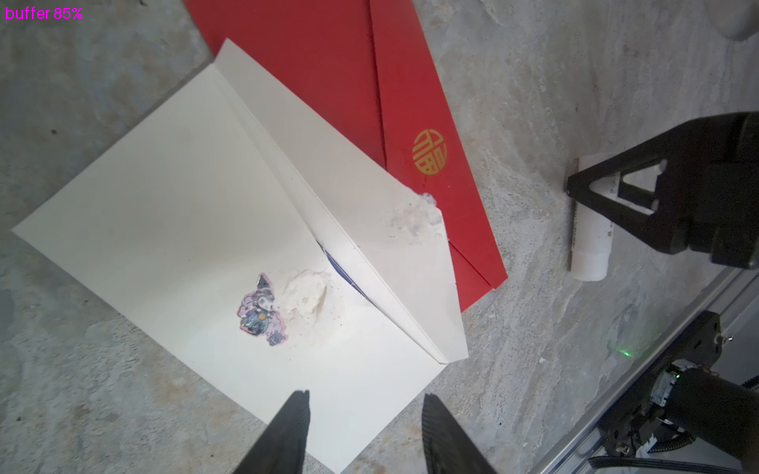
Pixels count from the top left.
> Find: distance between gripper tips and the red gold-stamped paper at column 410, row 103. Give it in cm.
15.2cm
